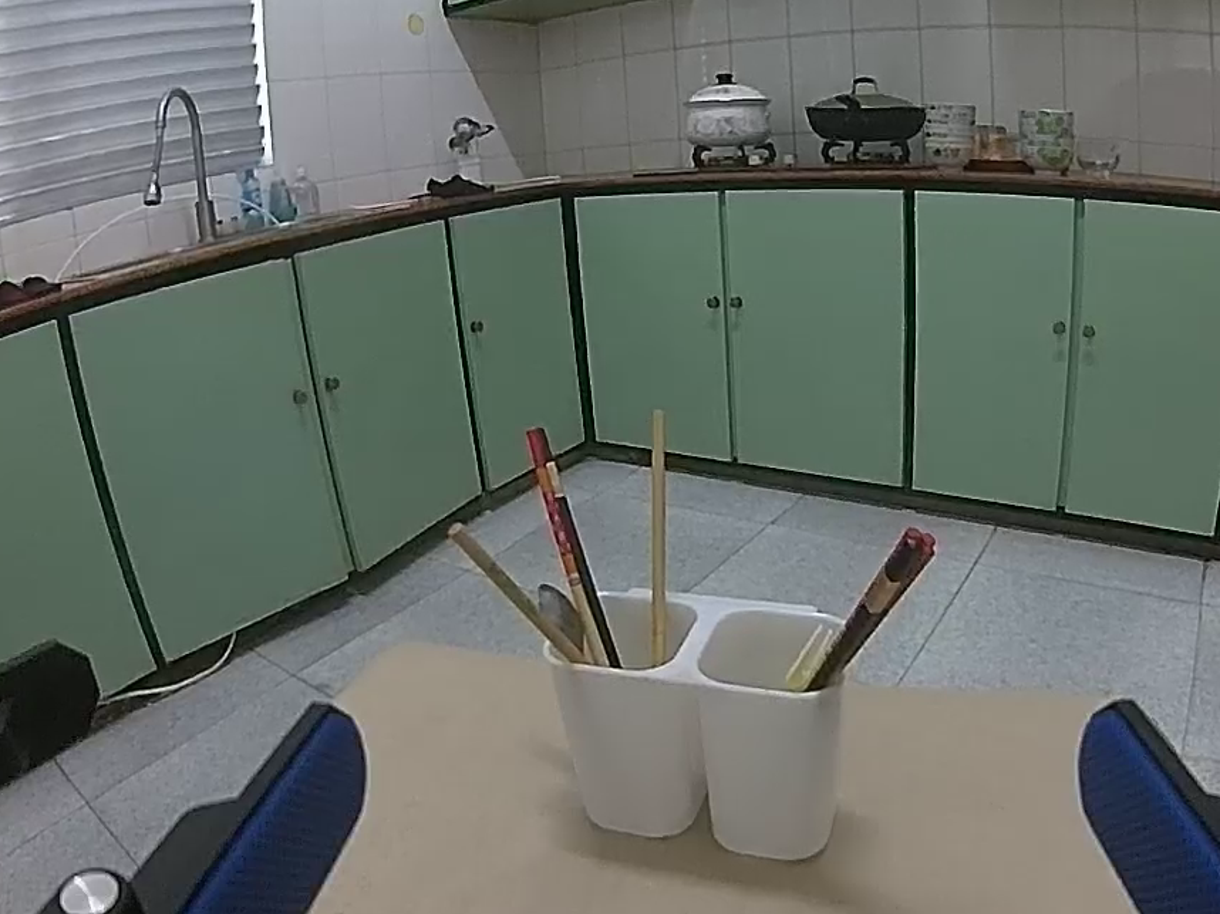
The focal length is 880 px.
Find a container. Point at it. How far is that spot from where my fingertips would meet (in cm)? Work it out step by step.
Where the fingertips would meet: at (730, 715), depth ≈ 12.9 cm
Container: at (771, 745), depth ≈ 40.5 cm
Forward = object depth − fingertip depth = 40.5 − 12.9 = 27.6 cm
Right of the fingertips ≈ 2.2 cm
Down from the fingertips ≈ 9.3 cm
Total distance = √(forward² + right² + down²) = √(27.6² + 2.2² + 9.3²) = 29.2 cm
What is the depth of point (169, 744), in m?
1.276
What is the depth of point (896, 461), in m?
2.011
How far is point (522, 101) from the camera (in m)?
2.699
